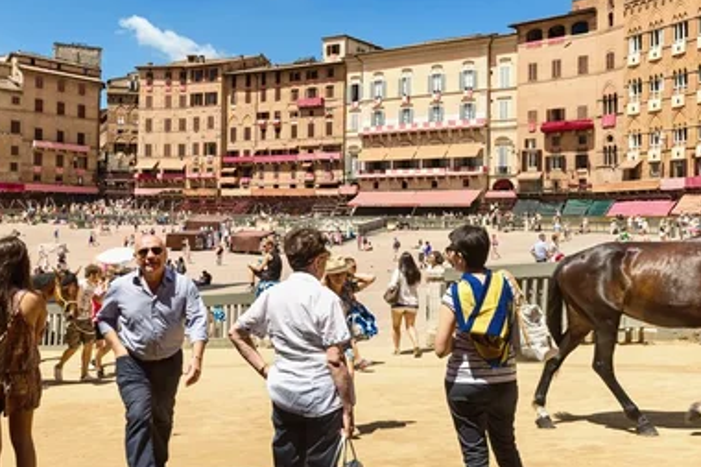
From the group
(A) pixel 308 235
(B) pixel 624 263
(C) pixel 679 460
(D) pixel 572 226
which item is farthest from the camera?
(D) pixel 572 226

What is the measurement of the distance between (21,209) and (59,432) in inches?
2992

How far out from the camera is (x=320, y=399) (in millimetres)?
3990

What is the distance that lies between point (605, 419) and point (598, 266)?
1.44 m

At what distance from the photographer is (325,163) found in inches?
3067

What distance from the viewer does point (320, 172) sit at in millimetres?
78041

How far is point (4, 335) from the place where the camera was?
4.69 metres

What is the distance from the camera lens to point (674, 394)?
829 centimetres

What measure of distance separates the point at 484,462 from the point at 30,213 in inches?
2632

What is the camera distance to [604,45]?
59.1m

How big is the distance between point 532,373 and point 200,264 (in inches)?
1339

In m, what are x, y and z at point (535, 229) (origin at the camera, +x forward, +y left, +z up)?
(47.32, -11.53, 0.22)

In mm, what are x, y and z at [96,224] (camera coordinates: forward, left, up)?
(60483, 18994, 742)

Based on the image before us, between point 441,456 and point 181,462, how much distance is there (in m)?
2.07

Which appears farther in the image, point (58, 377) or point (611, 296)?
point (58, 377)

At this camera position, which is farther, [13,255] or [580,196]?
[580,196]

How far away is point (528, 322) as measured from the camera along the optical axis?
8.54m

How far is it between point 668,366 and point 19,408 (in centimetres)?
863

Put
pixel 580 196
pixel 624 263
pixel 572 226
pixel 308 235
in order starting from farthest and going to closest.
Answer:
pixel 580 196
pixel 572 226
pixel 624 263
pixel 308 235

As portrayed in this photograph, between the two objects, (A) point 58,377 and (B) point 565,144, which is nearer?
(A) point 58,377

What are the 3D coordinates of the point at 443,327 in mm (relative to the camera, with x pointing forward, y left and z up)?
(4233, -513, -515)

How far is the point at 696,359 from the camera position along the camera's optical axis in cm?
1114

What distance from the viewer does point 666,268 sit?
672 cm
